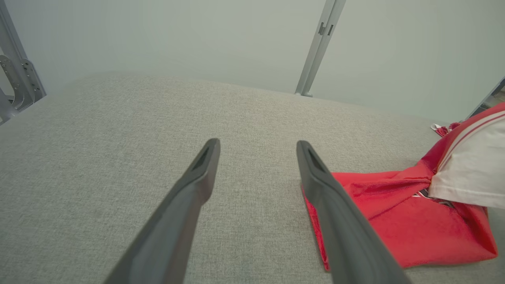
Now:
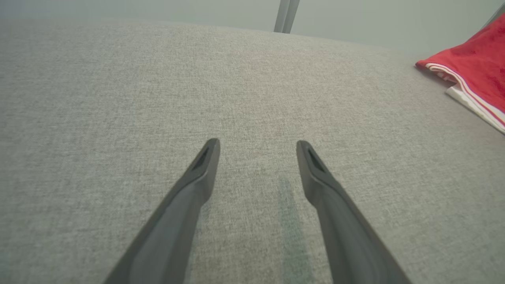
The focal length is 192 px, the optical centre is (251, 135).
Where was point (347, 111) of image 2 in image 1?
[331, 151]
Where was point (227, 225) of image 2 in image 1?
[259, 192]
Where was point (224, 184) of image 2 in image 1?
[258, 175]
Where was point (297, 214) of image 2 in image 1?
[292, 194]
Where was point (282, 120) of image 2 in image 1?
[291, 151]
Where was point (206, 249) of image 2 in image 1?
[249, 199]
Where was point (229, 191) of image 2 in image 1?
[261, 179]
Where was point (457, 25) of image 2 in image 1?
[463, 92]
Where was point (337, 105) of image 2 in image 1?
[325, 147]
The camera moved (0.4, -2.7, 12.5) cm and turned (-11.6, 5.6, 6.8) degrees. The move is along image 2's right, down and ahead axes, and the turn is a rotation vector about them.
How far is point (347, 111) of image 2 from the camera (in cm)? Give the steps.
Match in image 1: (331, 151)
Lens distortion: small
With the camera's turn undone = (331, 151) rotated by (11.6, -5.6, -6.8) degrees = (309, 104)
Shift in x = 309 − 347 = -38 px
Pixels from centre = 309 − 251 = 58 px
Depth = (focal length × move right − pixels from centre × move ahead) / shift = (192 × 0.4 − 58 × 12.5) / (-38) = (76.8 − 725) / (-38) = -648.2 / (-38) = 17.1 cm
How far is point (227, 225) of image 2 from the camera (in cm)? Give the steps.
Match in image 1: (259, 192)
Lens distortion: small
With the camera's turn undone = (259, 192) rotated by (11.6, -5.6, -6.8) degrees = (244, 151)
Shift in y = 151 − 225 = -74 px
Pixels from centre = 151 − 135 = 16 px
Depth = (focal length × move down − pixels from centre × move ahead) / shift = (192 × (-2.7) − 16 × 12.5) / (-74) = (-518.4 − 200) / (-74) = -718.4 / (-74) = 9.7 cm
